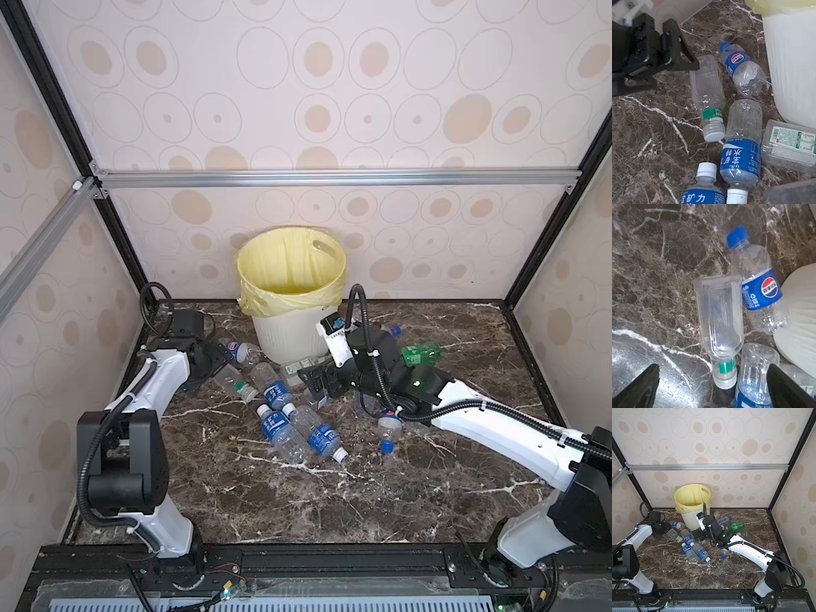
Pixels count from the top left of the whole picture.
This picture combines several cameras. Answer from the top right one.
Is the green-and-white printed label located at <798, 145> set back farther from the camera than the point at <813, 61>?
yes
What's the depth to the point at <808, 125>? (Unit: centimeters)
31.1cm
How far away from the viewer does the point at <706, 135> sit? (Unit: centimeters)
37.5cm
What's the straight distance from the point at <685, 107> over to the green-and-white printed label located at <798, 145>? (Unit: centimeters)
25.9cm
In the actual world, the point at <813, 61> is how far from the point at <681, 78>? (Unit: centimeters)
35.8cm
Determine whether the point at <685, 107> is located at a distance greater than 71cm from the camera.
no
